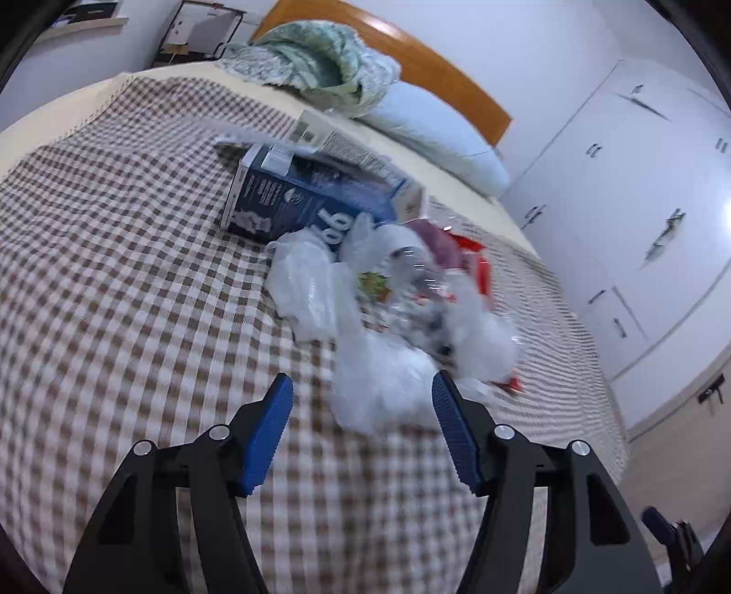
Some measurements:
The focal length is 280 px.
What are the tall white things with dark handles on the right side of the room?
Cupboard or wardrobe doors
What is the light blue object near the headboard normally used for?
It is a pillow, used for resting the head while lying down.
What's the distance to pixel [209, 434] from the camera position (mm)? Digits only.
66
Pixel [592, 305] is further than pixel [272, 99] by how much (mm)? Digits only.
587
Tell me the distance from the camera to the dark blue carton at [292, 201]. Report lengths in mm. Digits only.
172
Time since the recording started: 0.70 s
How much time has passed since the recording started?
0.70 s
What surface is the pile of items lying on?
The items are lying on a bed with a checked cover.
